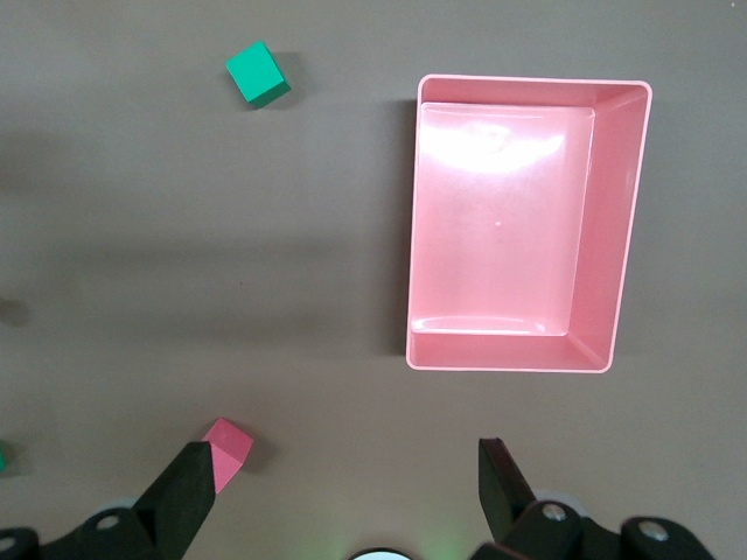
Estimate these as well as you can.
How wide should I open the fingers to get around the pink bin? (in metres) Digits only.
0.252
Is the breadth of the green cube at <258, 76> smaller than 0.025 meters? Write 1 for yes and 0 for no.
0
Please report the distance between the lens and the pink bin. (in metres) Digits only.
0.570
